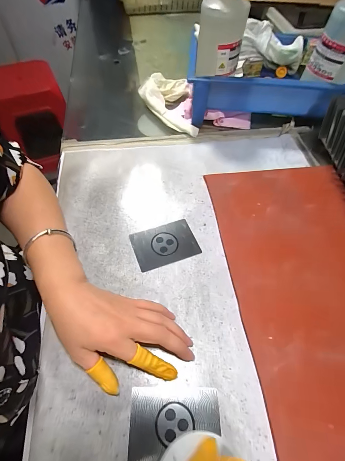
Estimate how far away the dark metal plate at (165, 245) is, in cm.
34.2
